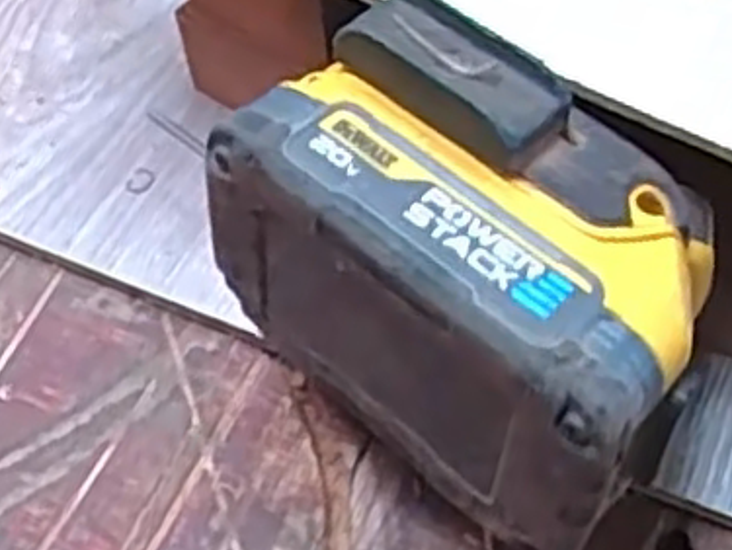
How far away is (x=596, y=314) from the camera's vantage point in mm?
211

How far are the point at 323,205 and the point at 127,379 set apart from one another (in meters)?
0.12

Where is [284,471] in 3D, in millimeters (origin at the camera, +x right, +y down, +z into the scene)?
(-20, 47, 298)

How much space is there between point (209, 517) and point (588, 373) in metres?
0.12

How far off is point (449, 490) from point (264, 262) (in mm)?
61

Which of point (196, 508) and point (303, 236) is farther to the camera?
point (196, 508)

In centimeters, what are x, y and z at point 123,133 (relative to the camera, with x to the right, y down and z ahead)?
(-7.2, -4.3, 35.6)

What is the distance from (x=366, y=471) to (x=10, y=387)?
0.10 m

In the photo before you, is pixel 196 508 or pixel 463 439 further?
pixel 196 508

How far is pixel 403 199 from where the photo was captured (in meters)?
0.23

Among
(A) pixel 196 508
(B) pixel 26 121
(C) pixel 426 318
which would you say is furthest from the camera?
(B) pixel 26 121

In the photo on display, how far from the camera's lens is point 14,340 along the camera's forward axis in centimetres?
32.5

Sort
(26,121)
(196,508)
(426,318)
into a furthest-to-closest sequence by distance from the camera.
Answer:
(26,121) → (196,508) → (426,318)

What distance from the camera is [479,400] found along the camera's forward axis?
221 mm

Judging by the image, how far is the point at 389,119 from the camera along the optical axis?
9.32 inches

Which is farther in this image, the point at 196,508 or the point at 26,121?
the point at 26,121

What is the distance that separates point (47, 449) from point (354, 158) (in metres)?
0.13

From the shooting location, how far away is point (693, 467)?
27.8cm

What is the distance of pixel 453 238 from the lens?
0.22 metres

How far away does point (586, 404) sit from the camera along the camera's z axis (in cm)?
20.1

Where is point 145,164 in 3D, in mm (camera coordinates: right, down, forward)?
(-64, -32, 346)

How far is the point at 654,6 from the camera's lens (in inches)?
11.54

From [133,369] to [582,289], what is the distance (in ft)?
0.48
